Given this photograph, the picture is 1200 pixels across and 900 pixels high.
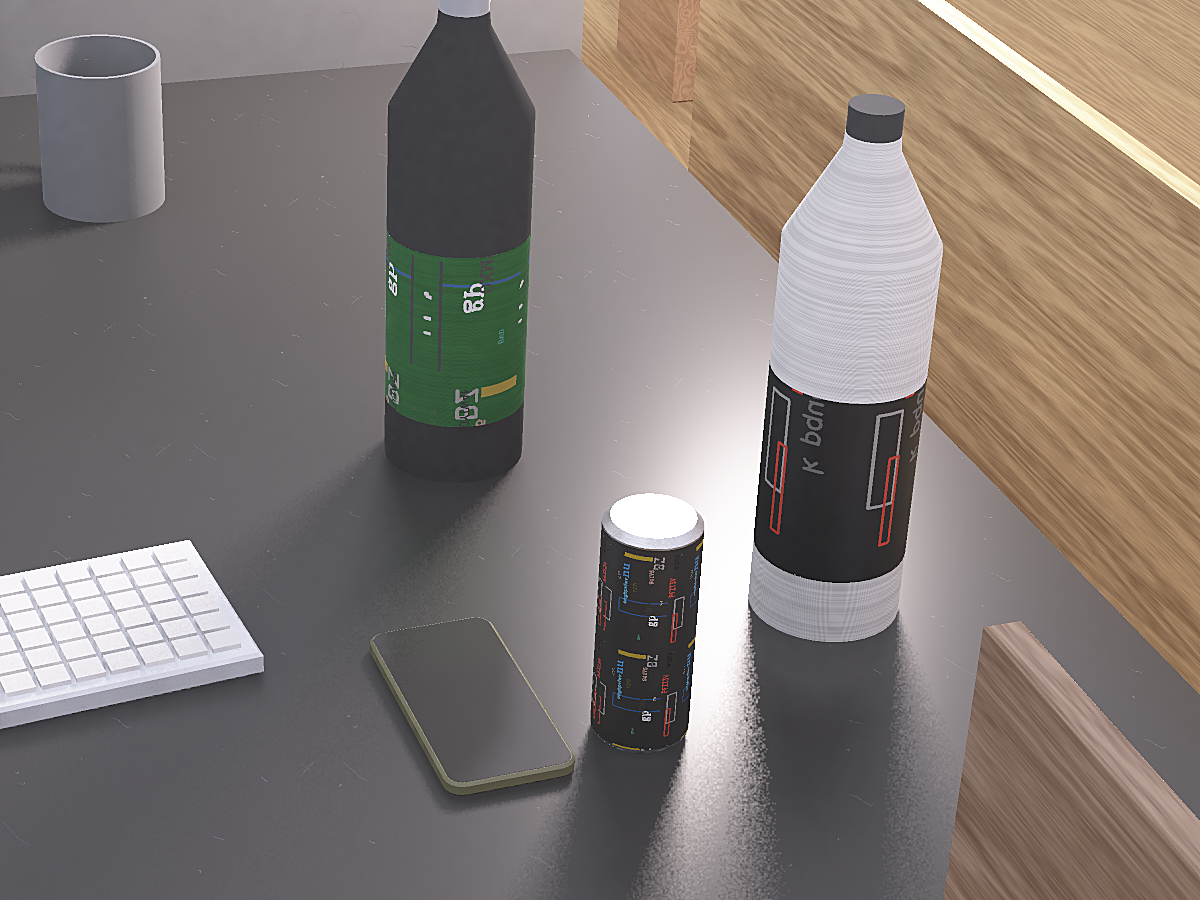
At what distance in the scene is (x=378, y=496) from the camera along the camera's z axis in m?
1.592

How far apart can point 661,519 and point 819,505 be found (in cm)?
14.3

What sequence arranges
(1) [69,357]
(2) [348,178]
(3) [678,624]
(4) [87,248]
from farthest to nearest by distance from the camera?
(2) [348,178], (4) [87,248], (1) [69,357], (3) [678,624]

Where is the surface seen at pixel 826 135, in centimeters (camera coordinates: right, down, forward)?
(18.7, -25.9, 212.2)

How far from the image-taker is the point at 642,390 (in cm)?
173.1

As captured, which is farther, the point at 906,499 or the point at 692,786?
the point at 906,499

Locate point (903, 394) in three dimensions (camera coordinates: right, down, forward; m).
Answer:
(0.166, -0.030, 1.407)

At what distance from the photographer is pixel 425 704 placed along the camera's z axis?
138.7 centimetres

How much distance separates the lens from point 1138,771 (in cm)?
77.5

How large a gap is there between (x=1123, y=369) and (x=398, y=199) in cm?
52.0

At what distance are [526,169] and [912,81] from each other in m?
0.526

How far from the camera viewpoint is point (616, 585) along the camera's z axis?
132.3 cm

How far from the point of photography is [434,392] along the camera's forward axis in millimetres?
1581

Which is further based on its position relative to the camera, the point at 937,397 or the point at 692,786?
the point at 937,397

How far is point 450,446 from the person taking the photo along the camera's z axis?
159.8 cm

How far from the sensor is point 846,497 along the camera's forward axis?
1428 mm

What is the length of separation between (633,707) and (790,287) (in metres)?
0.242
